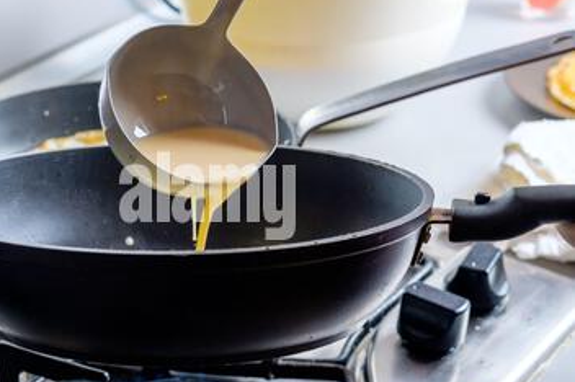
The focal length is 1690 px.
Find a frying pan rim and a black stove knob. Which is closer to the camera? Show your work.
Frying pan rim: pixel (337, 240), depth ≈ 81.8 cm
Black stove knob: pixel (432, 320), depth ≈ 93.7 cm
Compare the depths: 81.8 < 93.7
Closer: frying pan rim
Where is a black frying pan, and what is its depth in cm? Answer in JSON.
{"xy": [20, 126], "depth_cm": 115.7}
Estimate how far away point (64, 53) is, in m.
1.31
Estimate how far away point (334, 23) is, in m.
1.12
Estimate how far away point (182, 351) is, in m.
0.84
